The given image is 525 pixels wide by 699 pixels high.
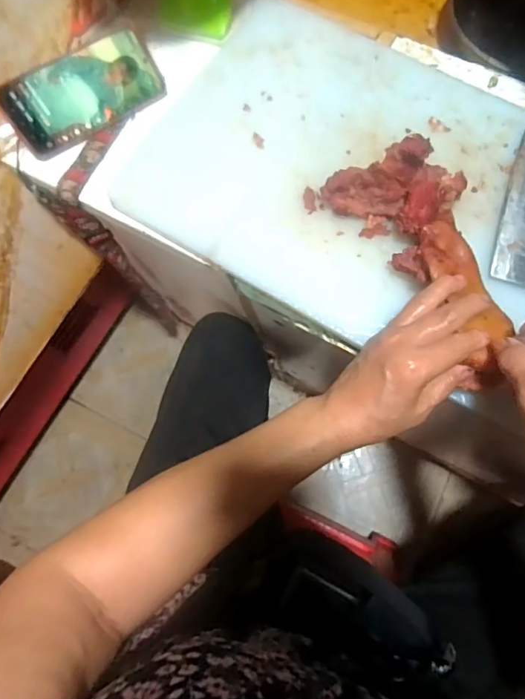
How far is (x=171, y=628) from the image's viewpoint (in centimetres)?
39.6

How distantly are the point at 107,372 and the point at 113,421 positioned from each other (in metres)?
0.119

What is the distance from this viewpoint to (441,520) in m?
0.999

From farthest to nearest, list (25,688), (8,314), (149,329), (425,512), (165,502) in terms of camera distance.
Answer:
(149,329), (425,512), (8,314), (165,502), (25,688)

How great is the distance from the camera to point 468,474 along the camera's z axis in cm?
101.7

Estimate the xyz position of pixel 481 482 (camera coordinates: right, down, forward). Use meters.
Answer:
(0.484, 0.290, 1.002)

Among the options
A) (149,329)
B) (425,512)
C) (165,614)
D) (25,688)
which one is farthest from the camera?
(149,329)

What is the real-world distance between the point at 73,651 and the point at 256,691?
10.4 cm

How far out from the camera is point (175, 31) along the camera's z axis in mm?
554

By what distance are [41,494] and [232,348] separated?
755 millimetres

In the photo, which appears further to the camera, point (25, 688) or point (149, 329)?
point (149, 329)

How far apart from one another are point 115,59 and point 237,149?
0.553ft

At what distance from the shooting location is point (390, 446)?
1.059 m

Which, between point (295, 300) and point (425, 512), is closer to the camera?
point (295, 300)

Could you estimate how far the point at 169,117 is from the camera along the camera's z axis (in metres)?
0.507

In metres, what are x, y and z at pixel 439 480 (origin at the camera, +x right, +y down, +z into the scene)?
(0.404, 0.292, 1.038)

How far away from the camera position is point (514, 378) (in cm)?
29.8

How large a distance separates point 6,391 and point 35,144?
40.1 cm

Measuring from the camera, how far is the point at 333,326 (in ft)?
1.443

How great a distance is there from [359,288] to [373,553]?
619 mm

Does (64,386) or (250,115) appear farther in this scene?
(64,386)

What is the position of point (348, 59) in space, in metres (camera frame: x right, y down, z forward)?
(0.099, -0.332, 0.503)

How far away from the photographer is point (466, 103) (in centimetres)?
47.6
